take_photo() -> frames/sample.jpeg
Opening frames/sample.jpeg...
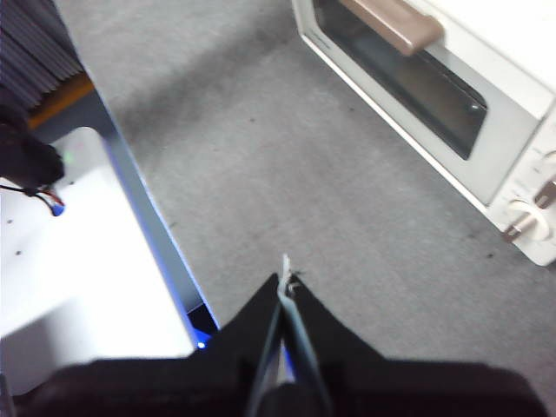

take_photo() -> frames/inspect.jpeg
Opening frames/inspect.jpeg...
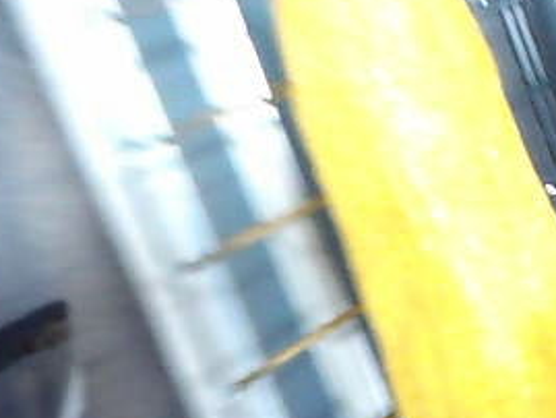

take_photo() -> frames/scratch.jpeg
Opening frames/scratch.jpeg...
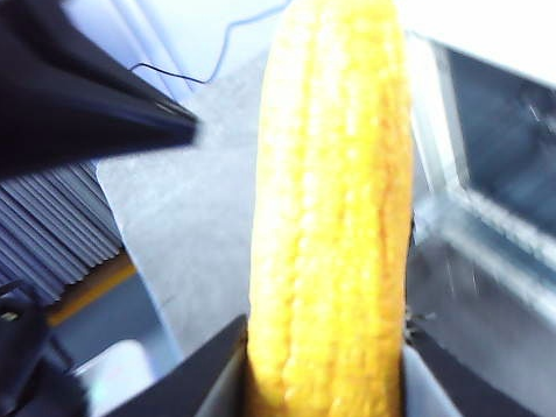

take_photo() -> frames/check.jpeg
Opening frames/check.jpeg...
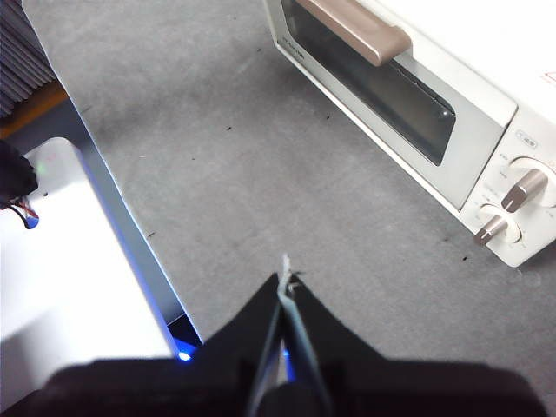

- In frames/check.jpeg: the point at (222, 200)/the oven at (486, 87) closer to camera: The oven at (486, 87)
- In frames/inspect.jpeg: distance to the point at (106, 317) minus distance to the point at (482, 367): 70 millimetres
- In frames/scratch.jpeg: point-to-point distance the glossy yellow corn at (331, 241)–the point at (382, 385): 29 millimetres
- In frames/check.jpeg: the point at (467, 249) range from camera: 378 millimetres
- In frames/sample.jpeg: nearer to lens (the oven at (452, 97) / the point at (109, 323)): The oven at (452, 97)
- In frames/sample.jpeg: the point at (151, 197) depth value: 464 millimetres
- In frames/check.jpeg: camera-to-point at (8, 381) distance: 405 millimetres
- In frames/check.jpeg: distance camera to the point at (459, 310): 359 millimetres
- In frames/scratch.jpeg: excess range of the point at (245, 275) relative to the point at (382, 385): 405 millimetres
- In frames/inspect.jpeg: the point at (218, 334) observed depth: 239 millimetres
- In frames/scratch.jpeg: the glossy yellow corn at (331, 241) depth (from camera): 99 millimetres
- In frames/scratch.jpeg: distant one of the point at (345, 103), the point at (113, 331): The point at (113, 331)
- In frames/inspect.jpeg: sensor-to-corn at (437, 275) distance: 173 millimetres
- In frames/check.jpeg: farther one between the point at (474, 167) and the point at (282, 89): The point at (282, 89)
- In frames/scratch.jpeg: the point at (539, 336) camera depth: 360 millimetres
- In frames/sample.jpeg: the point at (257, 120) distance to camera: 476 millimetres
